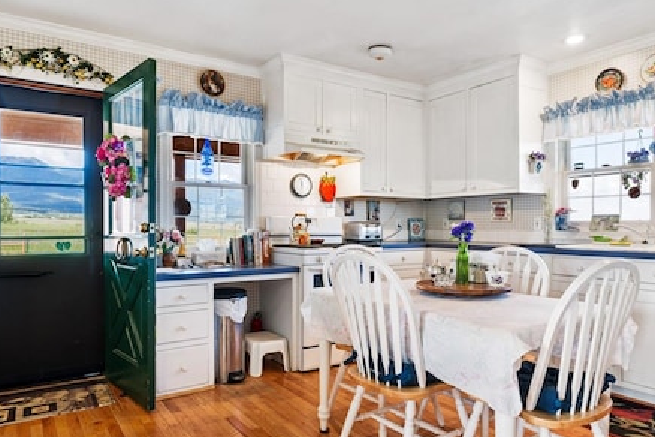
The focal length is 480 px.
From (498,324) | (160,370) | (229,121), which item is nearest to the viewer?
(498,324)

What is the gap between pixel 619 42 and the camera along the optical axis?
374 cm

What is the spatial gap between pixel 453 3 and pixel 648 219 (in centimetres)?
219

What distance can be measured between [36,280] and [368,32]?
299cm

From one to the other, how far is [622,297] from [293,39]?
289 centimetres

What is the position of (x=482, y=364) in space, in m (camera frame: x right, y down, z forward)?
(0.54, 0.51, 1.67)

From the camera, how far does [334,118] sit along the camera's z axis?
433 cm

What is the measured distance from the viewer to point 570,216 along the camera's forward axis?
13.6 feet

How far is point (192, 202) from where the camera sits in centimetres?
397

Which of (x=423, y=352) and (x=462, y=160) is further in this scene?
(x=462, y=160)

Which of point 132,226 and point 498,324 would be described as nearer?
point 498,324

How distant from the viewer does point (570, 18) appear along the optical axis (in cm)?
333

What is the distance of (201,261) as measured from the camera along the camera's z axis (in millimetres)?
3896

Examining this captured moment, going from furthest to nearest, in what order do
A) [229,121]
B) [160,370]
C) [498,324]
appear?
1. [229,121]
2. [160,370]
3. [498,324]

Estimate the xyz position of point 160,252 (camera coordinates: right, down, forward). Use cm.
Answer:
(-126, 26, 363)

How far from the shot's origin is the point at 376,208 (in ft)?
16.3

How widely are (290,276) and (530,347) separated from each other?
2338 mm

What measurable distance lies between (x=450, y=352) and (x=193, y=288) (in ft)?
6.73

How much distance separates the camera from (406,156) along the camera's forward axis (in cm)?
480

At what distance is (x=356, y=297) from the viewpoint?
6.65 feet

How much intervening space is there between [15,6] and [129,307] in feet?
6.74

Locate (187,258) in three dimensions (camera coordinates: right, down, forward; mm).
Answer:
(-1130, 324, 3873)
